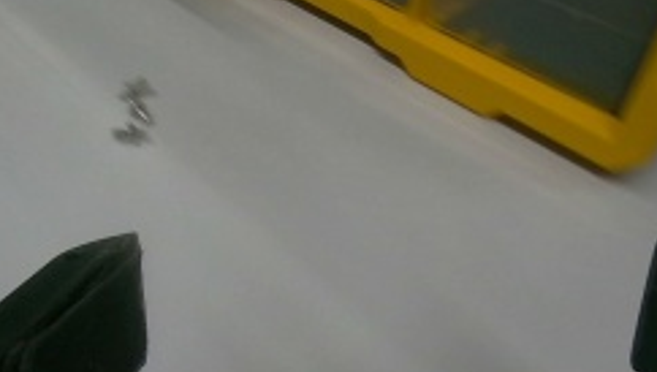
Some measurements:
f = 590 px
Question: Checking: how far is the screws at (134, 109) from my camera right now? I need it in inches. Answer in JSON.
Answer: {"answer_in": 12.1}

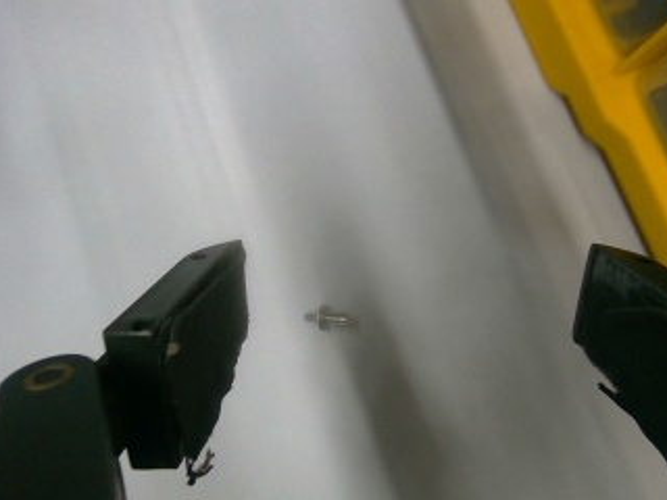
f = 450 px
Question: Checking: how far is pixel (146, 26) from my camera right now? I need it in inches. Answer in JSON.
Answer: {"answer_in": 7.3}

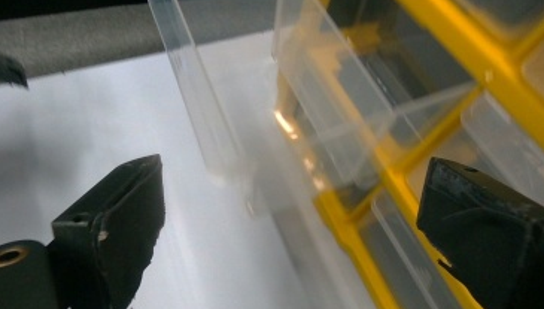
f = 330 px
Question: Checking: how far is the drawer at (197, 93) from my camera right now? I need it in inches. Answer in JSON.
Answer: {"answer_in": 5.3}

